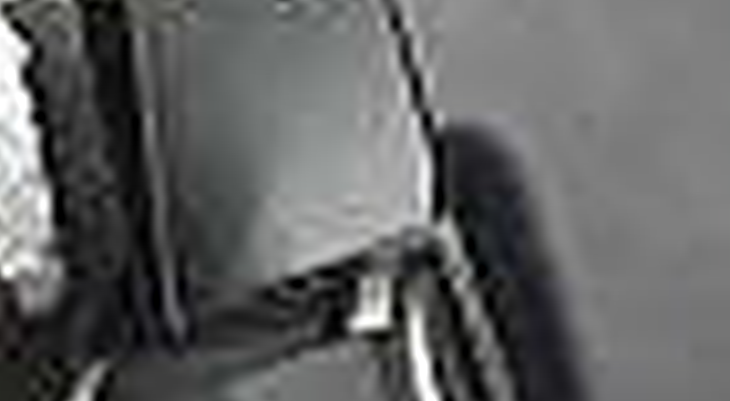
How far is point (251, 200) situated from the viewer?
1.694 feet

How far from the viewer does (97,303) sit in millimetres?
514

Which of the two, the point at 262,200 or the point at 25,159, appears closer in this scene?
the point at 25,159

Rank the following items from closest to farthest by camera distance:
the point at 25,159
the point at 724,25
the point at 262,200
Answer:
the point at 724,25 → the point at 25,159 → the point at 262,200

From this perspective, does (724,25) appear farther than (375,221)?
No

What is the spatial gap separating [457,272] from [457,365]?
0.165 ft

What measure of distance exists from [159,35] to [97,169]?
0.090 meters

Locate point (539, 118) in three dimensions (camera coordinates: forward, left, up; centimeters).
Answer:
(42.0, -8.0, 3.8)

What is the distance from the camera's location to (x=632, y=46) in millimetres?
406

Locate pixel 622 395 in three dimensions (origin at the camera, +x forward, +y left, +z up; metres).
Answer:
(0.384, -0.107, -0.081)

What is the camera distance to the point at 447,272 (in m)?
0.405

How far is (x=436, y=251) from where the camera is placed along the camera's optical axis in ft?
1.400

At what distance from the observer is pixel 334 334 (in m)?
0.374

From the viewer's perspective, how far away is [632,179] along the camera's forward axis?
0.399 metres

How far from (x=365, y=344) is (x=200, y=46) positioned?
0.272 meters

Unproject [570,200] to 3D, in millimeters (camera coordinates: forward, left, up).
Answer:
(408, -91, 0)

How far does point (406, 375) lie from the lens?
1.124 feet

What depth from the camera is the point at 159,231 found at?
54.0cm

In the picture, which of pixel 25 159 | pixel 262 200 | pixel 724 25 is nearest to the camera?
pixel 724 25

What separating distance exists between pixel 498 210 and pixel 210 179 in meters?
0.183

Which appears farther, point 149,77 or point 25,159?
point 149,77

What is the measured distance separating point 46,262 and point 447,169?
0.663 ft

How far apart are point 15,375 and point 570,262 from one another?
31.8cm
